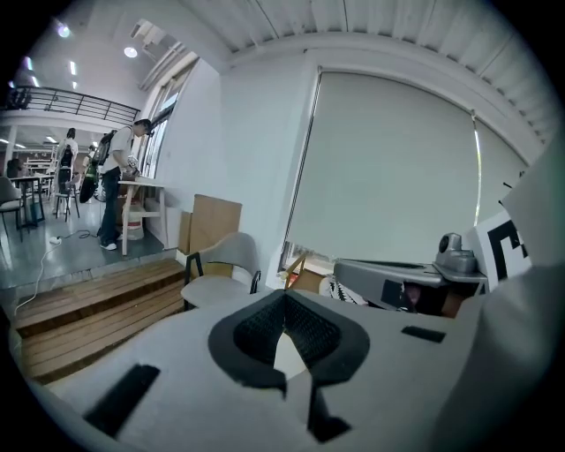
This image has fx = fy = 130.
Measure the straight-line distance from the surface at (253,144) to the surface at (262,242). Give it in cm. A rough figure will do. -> 79cm
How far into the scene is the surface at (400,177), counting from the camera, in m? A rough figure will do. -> 0.77m
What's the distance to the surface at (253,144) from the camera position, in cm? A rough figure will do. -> 98cm
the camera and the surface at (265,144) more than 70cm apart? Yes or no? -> Yes
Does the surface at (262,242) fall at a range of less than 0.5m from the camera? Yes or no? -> No
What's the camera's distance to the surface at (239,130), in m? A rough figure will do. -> 1.02m
